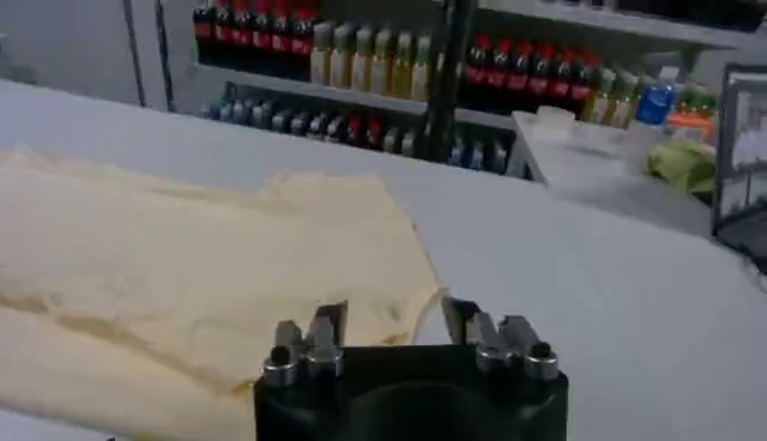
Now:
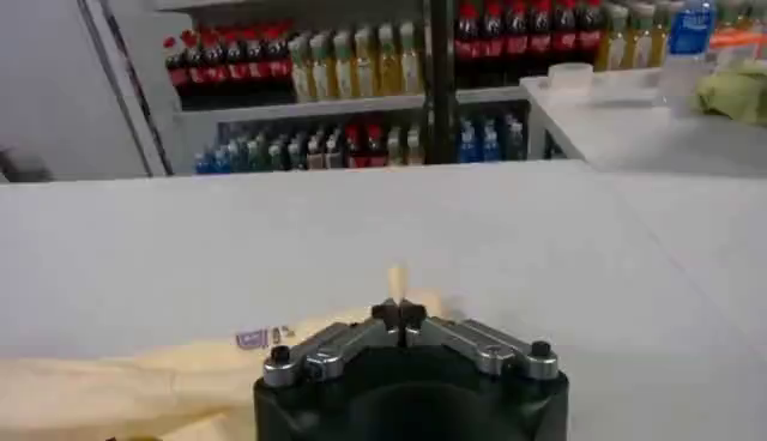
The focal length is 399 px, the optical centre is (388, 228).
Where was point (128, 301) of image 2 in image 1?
[160, 204]
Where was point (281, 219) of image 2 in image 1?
[291, 173]
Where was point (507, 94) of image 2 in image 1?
[498, 121]
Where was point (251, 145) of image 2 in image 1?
[256, 110]
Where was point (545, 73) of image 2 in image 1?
[535, 111]
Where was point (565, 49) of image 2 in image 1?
[556, 95]
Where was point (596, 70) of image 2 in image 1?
[577, 119]
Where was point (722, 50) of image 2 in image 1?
[678, 129]
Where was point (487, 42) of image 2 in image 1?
[491, 72]
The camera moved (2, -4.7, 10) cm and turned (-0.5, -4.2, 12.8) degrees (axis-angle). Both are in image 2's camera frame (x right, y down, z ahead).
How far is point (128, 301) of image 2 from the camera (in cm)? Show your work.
In image 1: (160, 204)
Lens distortion: small
Without the rotation = (160, 204) rotated by (0.5, 4.2, -12.8) degrees = (197, 248)
Shift in x = 197 - 128 = 69 px
Pixels from centre = 197 - 388 = -191 px
Depth = (focal length * move right - pixels from centre * move ahead) / shift = (399 * 2 - (-191) * 10) / 69 = (798 - (-1910)) / 69 = 2708 / 69 = 39.2 cm
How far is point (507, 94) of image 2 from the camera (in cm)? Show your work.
In image 1: (498, 121)
Lens distortion: small
Without the rotation = (498, 121) rotated by (0.5, 4.2, -12.8) degrees = (502, 89)
Shift in x = 502 - 507 = -5 px, too small to triangulate
Depth ~ 126.6 cm
